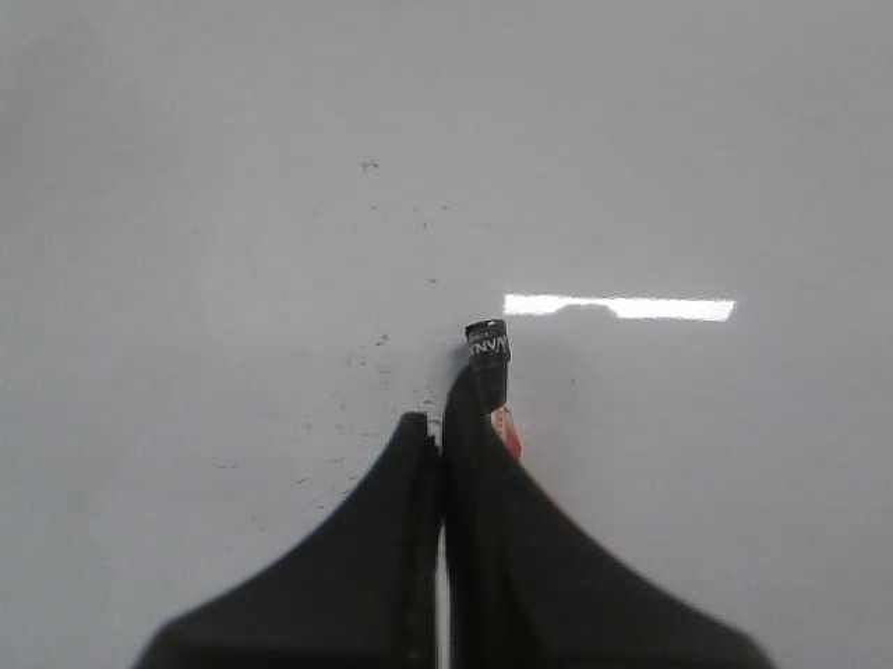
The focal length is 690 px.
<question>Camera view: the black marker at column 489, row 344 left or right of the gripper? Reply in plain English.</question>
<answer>Relative to the end effector, the black marker at column 489, row 344 falls on the right.</answer>
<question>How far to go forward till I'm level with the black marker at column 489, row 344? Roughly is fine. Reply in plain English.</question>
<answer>Along the tool axis, the black marker at column 489, row 344 sits beyond the tool tip by 21 cm.</answer>
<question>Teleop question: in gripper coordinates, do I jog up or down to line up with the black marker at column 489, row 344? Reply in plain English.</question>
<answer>For pointing at the black marker at column 489, row 344, the required vertical shift in gripper coordinates is down.</answer>
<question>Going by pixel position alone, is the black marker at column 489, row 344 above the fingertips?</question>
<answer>Yes.</answer>
